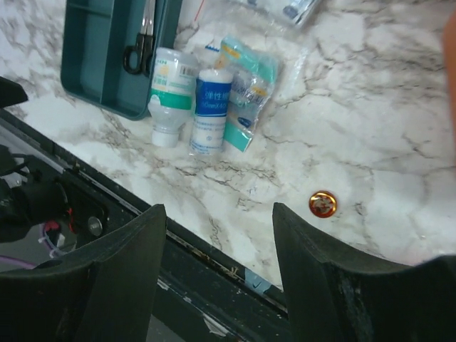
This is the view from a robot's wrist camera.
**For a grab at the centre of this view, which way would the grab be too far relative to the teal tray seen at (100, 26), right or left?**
Right

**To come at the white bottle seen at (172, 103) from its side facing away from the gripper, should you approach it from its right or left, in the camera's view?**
Left

